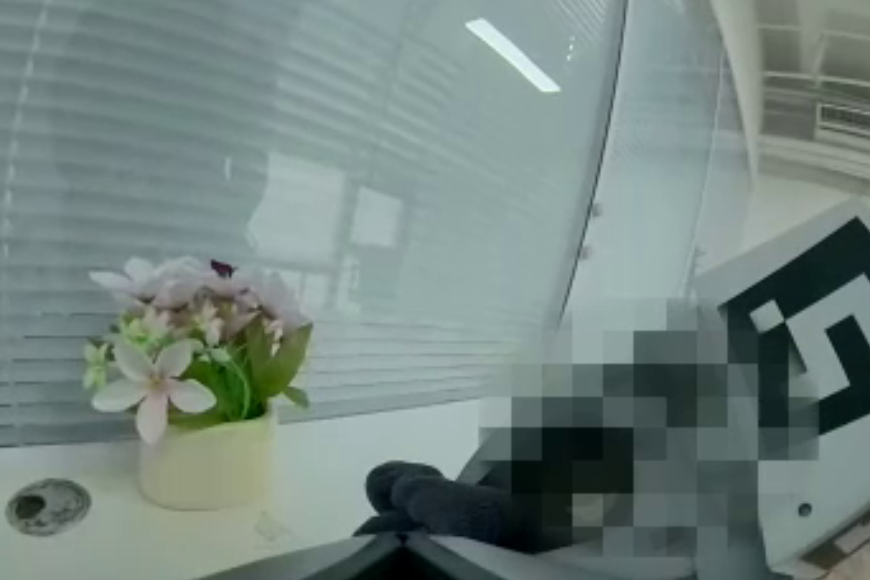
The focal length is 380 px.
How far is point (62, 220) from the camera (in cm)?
26.9
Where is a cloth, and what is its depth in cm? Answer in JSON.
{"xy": [441, 499], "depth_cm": 14.1}
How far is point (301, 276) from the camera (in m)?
0.433
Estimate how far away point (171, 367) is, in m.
0.217
